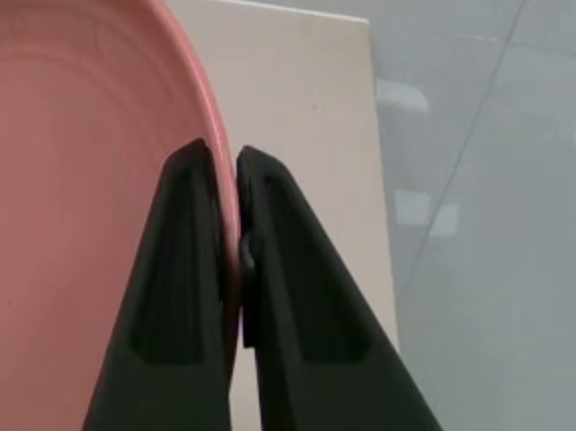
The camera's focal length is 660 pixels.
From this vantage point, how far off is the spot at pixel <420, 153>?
934 mm

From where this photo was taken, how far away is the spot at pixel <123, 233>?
138 mm

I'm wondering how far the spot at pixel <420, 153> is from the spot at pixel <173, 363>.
883 mm

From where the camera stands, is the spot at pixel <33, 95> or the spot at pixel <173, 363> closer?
the spot at pixel <173, 363>

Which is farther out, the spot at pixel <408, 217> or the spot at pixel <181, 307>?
the spot at pixel <408, 217>

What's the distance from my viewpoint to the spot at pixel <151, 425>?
69 mm

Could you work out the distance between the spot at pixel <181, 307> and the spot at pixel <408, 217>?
948 mm

